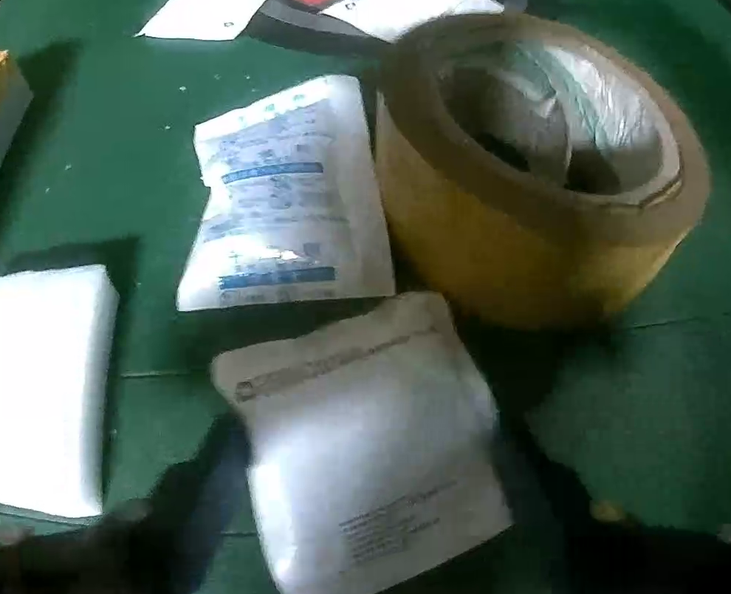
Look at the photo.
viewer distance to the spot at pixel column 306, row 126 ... 15 centimeters
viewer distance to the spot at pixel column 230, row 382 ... 12 centimeters
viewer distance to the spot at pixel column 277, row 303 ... 14 centimeters
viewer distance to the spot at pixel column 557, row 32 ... 13 centimeters
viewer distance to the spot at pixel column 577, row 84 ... 14 centimeters
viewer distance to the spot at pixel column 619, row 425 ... 12 centimeters
